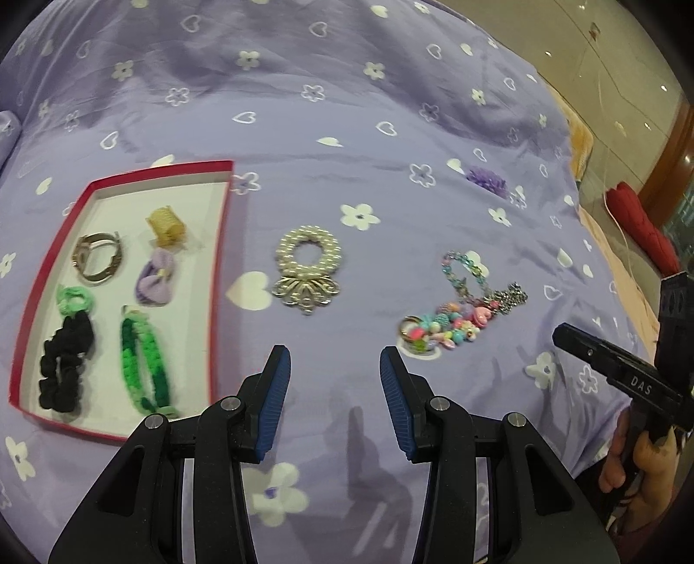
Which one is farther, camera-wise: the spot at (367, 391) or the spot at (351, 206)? spot at (351, 206)
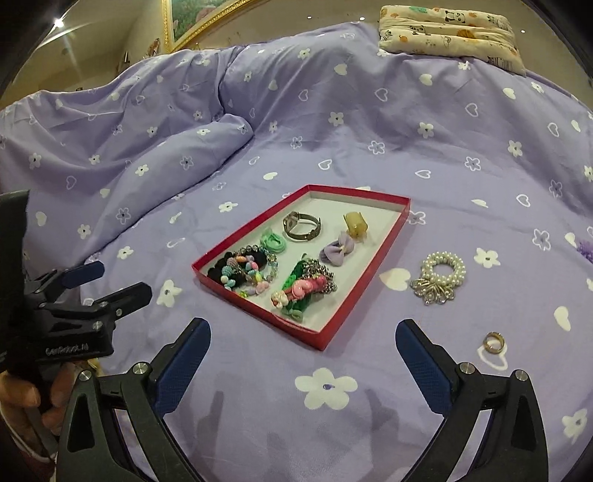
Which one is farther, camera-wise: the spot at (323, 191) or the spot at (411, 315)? spot at (323, 191)
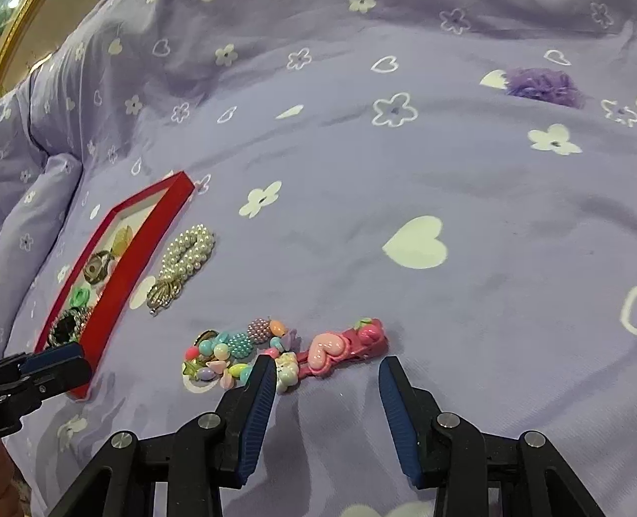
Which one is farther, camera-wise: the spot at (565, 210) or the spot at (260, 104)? spot at (260, 104)
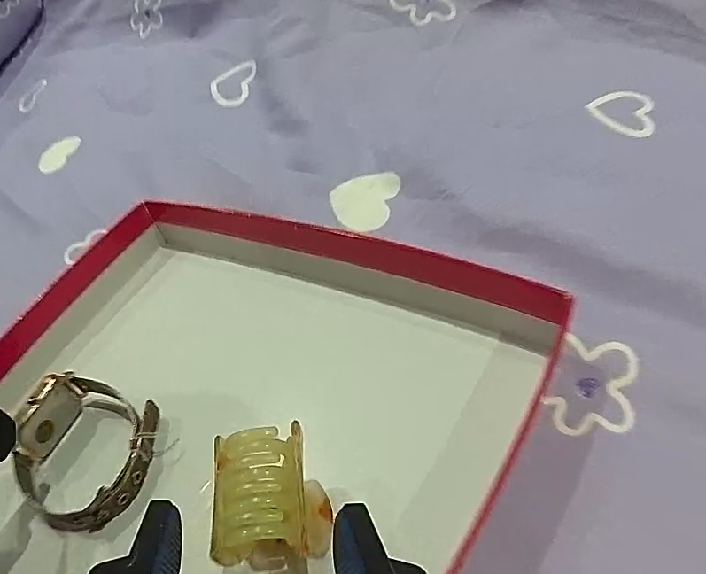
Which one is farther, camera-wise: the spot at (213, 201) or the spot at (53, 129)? spot at (53, 129)
